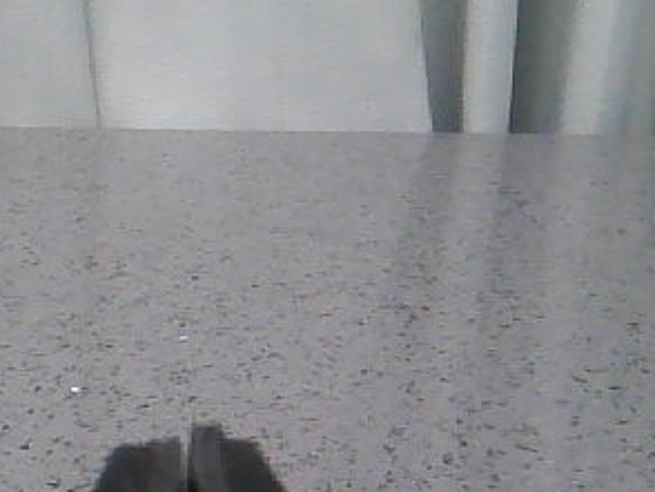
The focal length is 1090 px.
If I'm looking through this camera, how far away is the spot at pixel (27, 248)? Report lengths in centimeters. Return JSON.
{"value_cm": 42.0}
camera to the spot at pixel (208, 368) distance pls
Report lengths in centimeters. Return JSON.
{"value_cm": 33.3}
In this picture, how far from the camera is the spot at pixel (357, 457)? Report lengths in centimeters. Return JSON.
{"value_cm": 29.1}
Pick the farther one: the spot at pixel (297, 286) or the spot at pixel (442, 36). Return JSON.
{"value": "spot at pixel (442, 36)"}
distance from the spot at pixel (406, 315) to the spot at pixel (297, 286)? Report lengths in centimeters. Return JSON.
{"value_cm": 4.3}
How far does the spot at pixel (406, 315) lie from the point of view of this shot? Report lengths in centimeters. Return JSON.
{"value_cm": 38.1}
